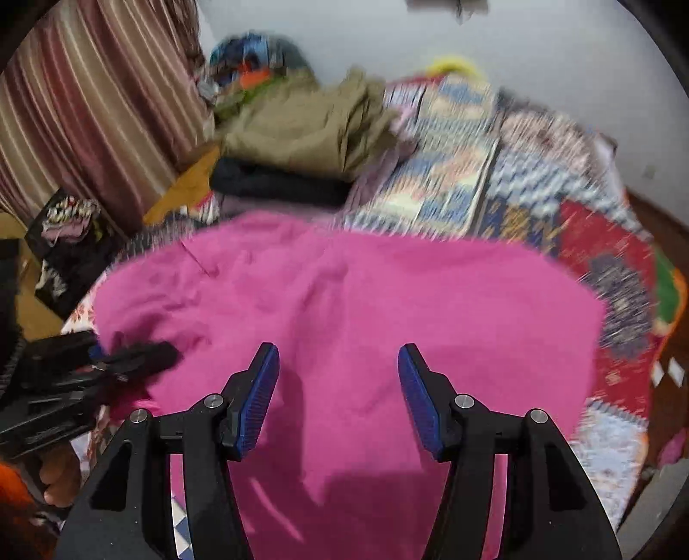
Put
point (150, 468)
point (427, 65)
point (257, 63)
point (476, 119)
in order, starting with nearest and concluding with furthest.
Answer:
1. point (150, 468)
2. point (476, 119)
3. point (427, 65)
4. point (257, 63)

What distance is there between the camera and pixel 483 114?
15.36 inches

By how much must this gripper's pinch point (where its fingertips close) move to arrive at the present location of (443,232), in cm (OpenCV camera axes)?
(9.7, -8.5, 10.0)

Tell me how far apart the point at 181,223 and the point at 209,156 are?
618mm

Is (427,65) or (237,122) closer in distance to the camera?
(237,122)

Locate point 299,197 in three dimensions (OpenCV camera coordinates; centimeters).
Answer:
(-4.5, -10.7, 30.7)

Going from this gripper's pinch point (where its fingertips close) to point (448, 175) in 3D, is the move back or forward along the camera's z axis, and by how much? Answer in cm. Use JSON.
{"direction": "forward", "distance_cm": 12.6}

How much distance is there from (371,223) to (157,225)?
1.207ft

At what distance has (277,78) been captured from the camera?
1260 millimetres

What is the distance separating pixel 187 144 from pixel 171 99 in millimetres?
367

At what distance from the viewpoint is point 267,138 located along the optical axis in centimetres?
28.4

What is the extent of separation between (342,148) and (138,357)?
251 mm

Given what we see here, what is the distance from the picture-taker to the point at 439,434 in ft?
0.21

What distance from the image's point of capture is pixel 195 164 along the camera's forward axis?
80.7 centimetres

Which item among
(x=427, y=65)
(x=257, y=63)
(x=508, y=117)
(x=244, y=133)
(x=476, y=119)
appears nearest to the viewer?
(x=244, y=133)

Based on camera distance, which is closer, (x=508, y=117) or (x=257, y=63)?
(x=508, y=117)

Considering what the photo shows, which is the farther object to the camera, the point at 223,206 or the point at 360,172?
the point at 223,206

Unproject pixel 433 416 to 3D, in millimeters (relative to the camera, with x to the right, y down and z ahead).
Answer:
(30, 41, 72)

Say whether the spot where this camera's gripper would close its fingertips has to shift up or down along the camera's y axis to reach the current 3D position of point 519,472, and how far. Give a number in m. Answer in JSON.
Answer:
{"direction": "down", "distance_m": 0.017}

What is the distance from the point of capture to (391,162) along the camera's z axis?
0.33 m

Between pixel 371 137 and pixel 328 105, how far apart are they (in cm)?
8.2

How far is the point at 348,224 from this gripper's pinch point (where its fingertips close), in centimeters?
18.0

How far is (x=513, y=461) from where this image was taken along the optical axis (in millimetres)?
56

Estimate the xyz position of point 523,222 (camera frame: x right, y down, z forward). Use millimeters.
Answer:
(178, -60, 204)

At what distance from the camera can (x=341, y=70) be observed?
4.038 ft

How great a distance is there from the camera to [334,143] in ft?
0.79

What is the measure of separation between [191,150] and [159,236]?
4.185 feet
